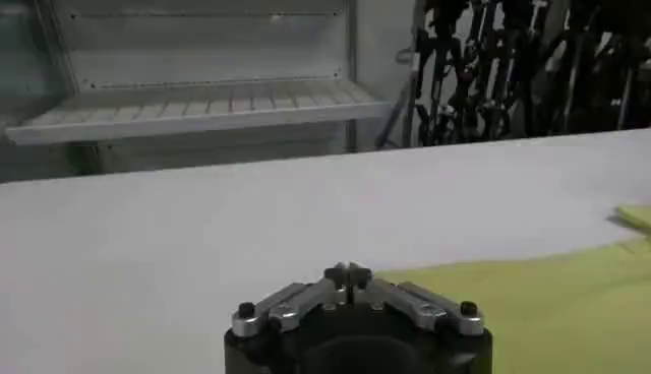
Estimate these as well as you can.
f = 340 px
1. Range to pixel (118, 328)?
8.4 in
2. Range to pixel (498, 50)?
41.5 in
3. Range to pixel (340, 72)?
47.2 in
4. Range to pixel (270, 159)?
49.9 in
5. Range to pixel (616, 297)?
9.2 in
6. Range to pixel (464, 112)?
40.2 in
